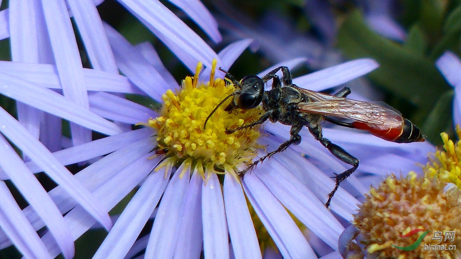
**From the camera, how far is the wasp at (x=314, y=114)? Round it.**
Approximately 9 cm

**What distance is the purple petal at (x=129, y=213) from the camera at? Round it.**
Approximately 7 cm

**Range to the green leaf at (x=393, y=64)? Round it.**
Approximately 10 cm

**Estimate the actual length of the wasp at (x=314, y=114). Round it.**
Approximately 2 cm

